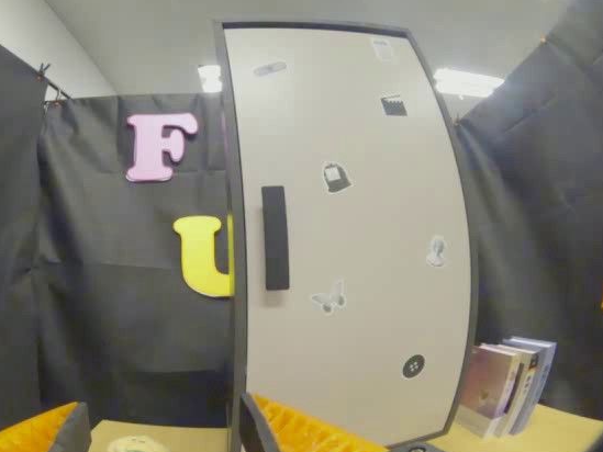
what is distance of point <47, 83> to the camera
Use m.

1.141m.

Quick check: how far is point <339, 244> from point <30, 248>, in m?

1.030m.

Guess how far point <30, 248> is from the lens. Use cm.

90.6cm.

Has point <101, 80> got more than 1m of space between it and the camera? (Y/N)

Y.

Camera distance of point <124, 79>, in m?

2.953m.

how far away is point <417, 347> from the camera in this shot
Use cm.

48.4cm.

